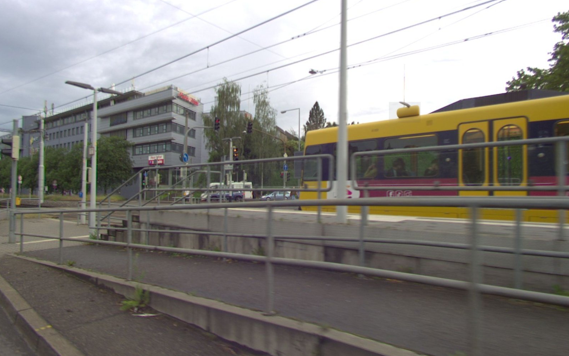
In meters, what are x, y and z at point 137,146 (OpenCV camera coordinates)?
(-29.21, -6.16, 69.94)

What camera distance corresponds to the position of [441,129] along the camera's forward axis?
9.32m

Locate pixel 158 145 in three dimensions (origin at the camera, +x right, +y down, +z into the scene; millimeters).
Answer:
(-23662, -5910, 66225)

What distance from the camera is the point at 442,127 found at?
30.6 ft

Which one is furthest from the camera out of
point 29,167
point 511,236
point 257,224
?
point 29,167

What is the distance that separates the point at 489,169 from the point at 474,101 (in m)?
1.79

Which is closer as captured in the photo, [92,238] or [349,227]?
[349,227]

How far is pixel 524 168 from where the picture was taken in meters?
8.16

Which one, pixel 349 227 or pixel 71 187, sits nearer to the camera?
pixel 349 227

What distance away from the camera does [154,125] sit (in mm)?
66745

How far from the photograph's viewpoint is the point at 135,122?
70.9 meters

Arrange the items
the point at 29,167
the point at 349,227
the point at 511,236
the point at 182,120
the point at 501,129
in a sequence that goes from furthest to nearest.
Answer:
the point at 29,167, the point at 182,120, the point at 501,129, the point at 349,227, the point at 511,236

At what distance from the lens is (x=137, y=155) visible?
2767 inches

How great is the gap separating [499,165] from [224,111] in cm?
5123

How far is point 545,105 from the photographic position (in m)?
7.96

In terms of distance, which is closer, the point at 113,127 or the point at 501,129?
the point at 501,129

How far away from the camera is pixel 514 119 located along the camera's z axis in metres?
8.30

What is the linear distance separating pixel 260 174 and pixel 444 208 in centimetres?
4945

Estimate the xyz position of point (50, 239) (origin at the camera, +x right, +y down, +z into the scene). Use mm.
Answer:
(-6690, 1717, 9929)

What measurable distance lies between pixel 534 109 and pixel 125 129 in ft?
244

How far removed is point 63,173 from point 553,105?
222 feet

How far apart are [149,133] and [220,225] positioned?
67.3 metres

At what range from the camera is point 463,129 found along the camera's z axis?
8.97 meters
